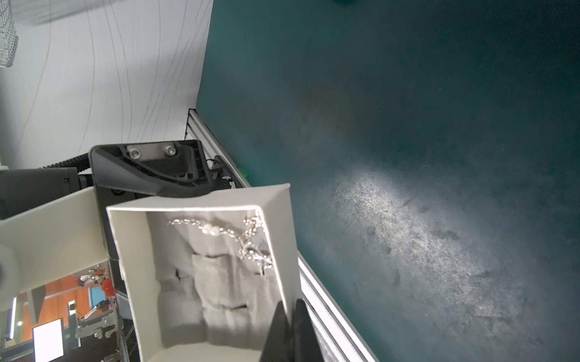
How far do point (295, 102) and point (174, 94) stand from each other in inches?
16.40

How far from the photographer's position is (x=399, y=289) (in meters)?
0.269

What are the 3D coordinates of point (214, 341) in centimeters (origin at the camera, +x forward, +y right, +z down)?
(12.7, -4.1, 8.2)

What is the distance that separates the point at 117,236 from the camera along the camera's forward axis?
116 mm

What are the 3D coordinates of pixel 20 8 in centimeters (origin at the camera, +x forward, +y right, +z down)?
(40.1, -46.9, -27.9)

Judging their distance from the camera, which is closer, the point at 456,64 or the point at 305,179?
the point at 456,64

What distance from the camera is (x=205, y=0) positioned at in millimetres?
551

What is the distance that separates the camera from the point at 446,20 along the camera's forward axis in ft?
0.733

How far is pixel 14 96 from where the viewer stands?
1.491 feet

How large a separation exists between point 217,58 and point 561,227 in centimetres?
59.5

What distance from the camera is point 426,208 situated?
0.803 ft

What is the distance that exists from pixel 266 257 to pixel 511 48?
0.245 m

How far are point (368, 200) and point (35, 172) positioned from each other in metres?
0.304

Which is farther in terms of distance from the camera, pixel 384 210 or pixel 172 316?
pixel 384 210

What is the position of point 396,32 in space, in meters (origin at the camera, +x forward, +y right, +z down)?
(0.256, 0.114, -0.149)

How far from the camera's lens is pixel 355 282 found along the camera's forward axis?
310mm

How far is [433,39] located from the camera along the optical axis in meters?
0.231

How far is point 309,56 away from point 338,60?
2.08 inches

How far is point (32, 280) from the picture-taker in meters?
0.120

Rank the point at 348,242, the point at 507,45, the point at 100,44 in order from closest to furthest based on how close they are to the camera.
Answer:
1. the point at 507,45
2. the point at 348,242
3. the point at 100,44

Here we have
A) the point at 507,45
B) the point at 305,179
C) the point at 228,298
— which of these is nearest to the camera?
the point at 228,298

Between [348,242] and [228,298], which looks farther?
[348,242]

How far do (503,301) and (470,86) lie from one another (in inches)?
6.95
